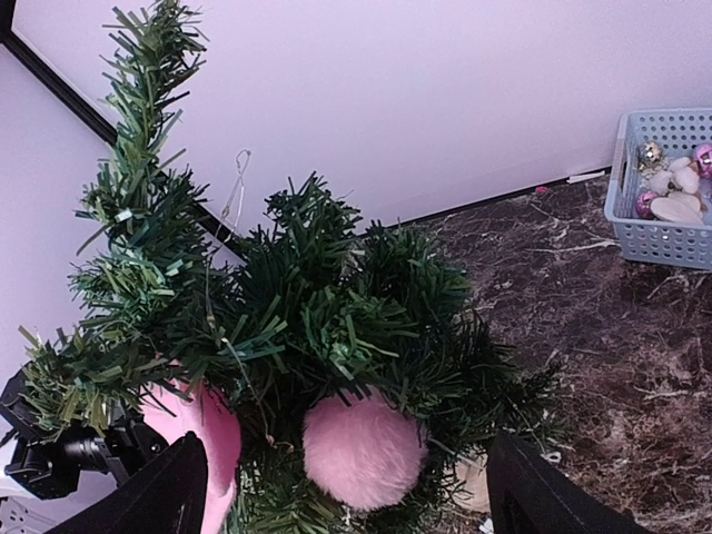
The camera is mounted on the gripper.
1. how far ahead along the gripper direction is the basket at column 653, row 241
About 24.2 centimeters
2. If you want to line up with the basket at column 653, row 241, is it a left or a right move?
Right
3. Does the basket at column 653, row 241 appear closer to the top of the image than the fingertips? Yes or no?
Yes
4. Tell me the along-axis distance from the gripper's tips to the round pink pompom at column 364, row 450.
About 2.7 centimeters
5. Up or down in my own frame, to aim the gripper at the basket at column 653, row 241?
Down
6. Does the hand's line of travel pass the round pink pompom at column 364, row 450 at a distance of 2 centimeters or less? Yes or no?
No
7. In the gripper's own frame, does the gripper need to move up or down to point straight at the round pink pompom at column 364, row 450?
Down
